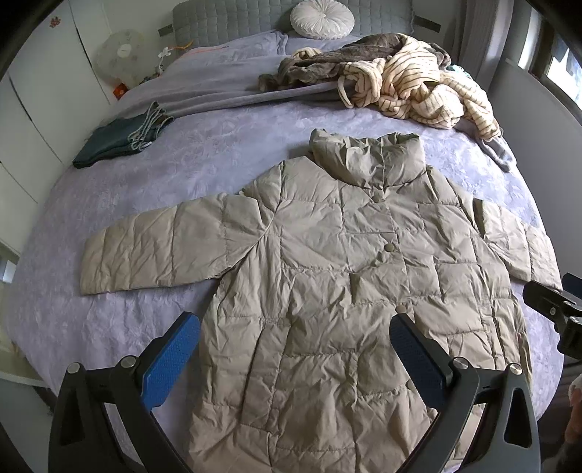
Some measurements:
1. Please tell me the depth of the coat at 327,273 as seen from the camera. Answer in meters.
0.315
2. Compute the depth of pixel 340,179 in camera coordinates. Answer in meters.
0.403
3. What is the distance between the camera and the bed at 225,152, in meters?
0.493
4. What's the distance from my viewpoint to pixel 430,329, in meters?
0.247
5. What's the length of the vector from the bed at 225,152 to the coat at 327,273, in meters?
0.371
6. Pick the nearer of pixel 434,104 and pixel 383,315.
pixel 383,315
